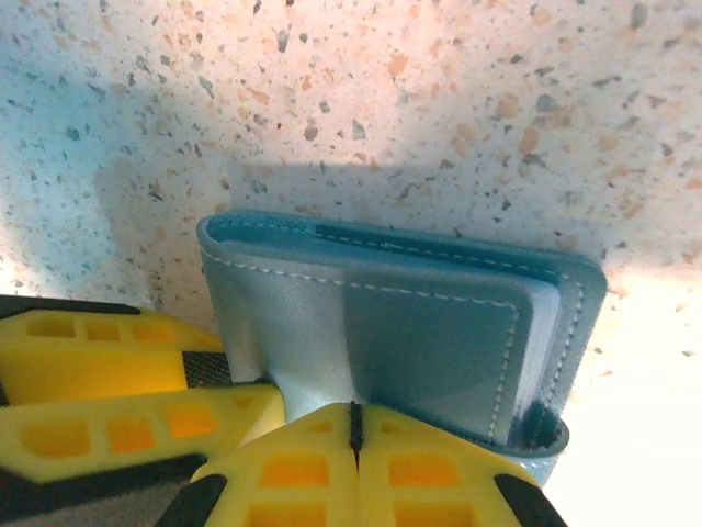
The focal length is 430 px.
- What's the straight distance from the surface at <185, 78> over to the card holder at <297, 331>? Round it. Reply in plain English.
- The Euclidean distance from the surface at <185, 78> to the card holder at <297, 331> measures 0.06 m.
- What's the range from the camera to the surface at <119, 303>? Round it. Reply in plain English.
- The surface at <119, 303> sits 0.12 m from the camera.
- How far does the surface at <426, 190> lie from the point of view of this shot? Round it. Reply in plain English.
- The camera's distance to the surface at <426, 190> comes out to 0.08 m.
- Compared with the surface at <177, 100>, is the surface at <463, 468> closer to the camera? (Y/N)
- Y
- What's the range from the camera to the card holder at <297, 331>? Round it. Reply in plain English.
- The card holder at <297, 331> sits 0.09 m from the camera.
- If I drew a straight line from the surface at <463, 468> to the surface at <119, 303>, how long would it be? Round it. Reply in plain English.
- A straight line from the surface at <463, 468> to the surface at <119, 303> would be 0.10 m long.
